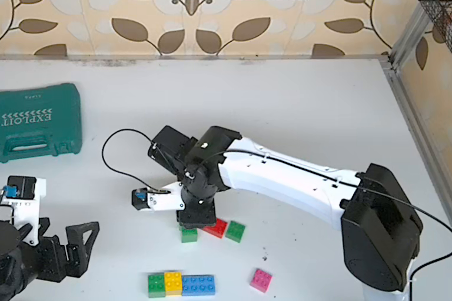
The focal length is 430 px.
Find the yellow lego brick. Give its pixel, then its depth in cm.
(173, 280), 81.6 cm
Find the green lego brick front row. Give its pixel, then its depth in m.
(156, 283), 0.814 m
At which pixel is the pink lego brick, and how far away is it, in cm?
(261, 280), 83.0 cm
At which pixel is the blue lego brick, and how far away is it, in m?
(190, 284), 0.830 m
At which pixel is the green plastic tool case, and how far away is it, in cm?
(46, 121), 103.2 cm
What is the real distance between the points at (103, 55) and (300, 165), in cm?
82.7
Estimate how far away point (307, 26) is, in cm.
118.7
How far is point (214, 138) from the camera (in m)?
0.637
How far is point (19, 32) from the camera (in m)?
1.202
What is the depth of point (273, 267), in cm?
86.1
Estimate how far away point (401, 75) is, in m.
1.251
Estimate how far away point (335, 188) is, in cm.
51.5
